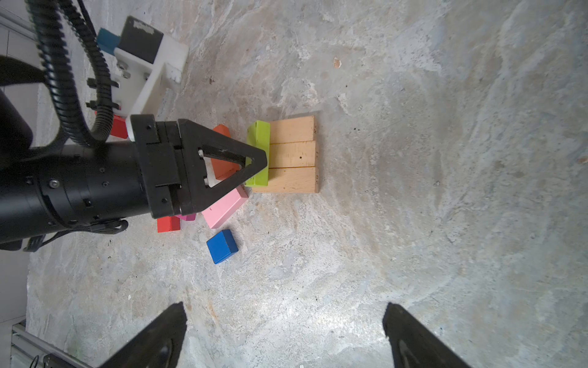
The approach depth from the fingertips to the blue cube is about fourteen centimetres.
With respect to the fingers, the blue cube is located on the left.
